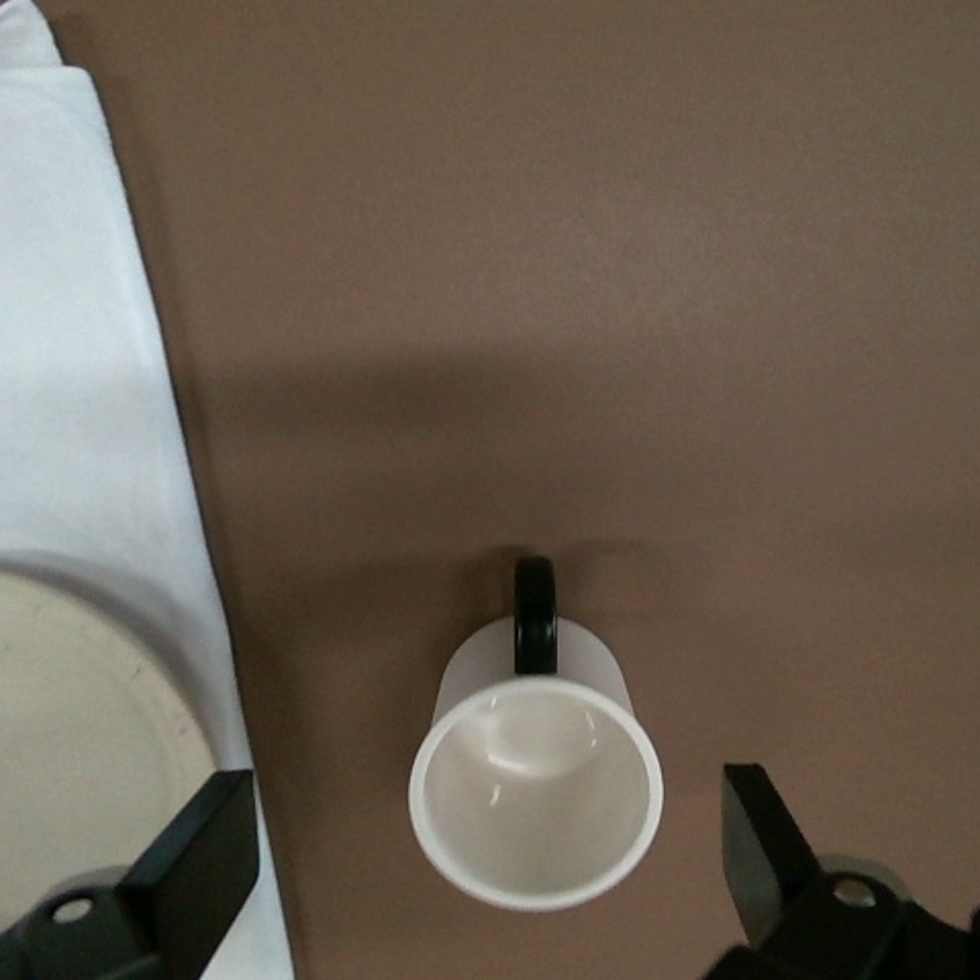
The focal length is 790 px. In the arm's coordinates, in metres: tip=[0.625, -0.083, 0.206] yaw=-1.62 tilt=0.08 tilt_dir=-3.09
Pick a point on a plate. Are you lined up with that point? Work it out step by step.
Plate: at (43, 746)
Spot straight below the gripper: (510, 540)
Gap right in the image ≈ -0.218 m
Gap up in the image ≈ -0.092 m
Image right, in the arm's axes = (cos(yaw), sin(yaw)) = (cos(-1.62), sin(-1.62)) = (-0.049, -0.999)
Image up, in the arm's axes = (-sin(yaw), cos(yaw)) = (0.999, -0.049)
Move = gap right · image right + gap up · image up = -0.218 · (-0.049, -0.999) + (-0.092) · (0.999, -0.049) = (-0.081, 0.222) m
New position = tip + move = (0.625, -0.083) + (-0.081, 0.222) = (0.544, 0.139) m
Length of the move = √((-0.081)² + 0.222²) = 0.236 m
Lined up (within 0.02 m)? 0.236 ≥ 0.02, so no
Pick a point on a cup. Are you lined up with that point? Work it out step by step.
Cup: at (533, 776)
Spot straight below the gripper: (510, 540)
Gap right in the image ≈ 0.010 m
Gap up in the image ≈ -0.115 m
Image right, in the arm's axes = (cos(yaw), sin(yaw)) = (cos(-1.62), sin(-1.62)) = (-0.049, -0.999)
Image up, in the arm's axes = (-sin(yaw), cos(yaw)) = (0.999, -0.049)
Move = gap right · image right + gap up · image up = 0.010 · (-0.049, -0.999) + (-0.115) · (0.999, -0.049) = (-0.115, -0.004) m
New position = tip + move = (0.625, -0.083) + (-0.115, -0.004) = (0.510, -0.087) m
Length of the move = √((-0.115)² + (-0.004)²) = 0.115 m
Lined up (within 0.02 m)? 0.115 ≥ 0.02, so no
